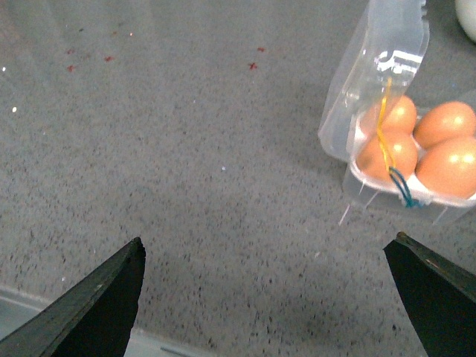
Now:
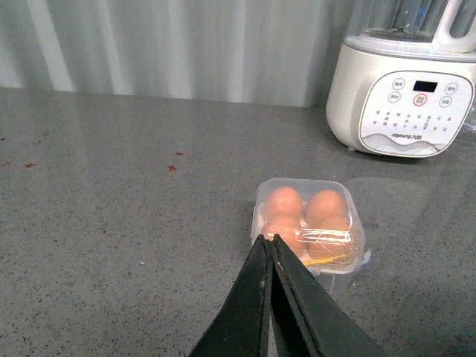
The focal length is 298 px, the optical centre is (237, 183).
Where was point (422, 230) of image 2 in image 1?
out of view
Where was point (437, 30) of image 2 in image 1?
out of view
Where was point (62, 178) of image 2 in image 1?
[139, 73]
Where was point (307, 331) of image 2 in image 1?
on the gripper
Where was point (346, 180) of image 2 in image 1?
[470, 90]
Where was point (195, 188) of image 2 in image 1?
[279, 91]
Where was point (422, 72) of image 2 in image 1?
out of view
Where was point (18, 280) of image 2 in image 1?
[109, 174]
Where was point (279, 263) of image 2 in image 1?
on the gripper
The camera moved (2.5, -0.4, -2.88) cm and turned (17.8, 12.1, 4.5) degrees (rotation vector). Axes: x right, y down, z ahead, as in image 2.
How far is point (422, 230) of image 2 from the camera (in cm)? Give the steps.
Same point in image 1: out of view, so can't triangulate
Depth ≈ 35.7 cm
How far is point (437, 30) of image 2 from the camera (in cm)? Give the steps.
Same point in image 1: out of view, so can't triangulate
Depth ≈ 44.5 cm
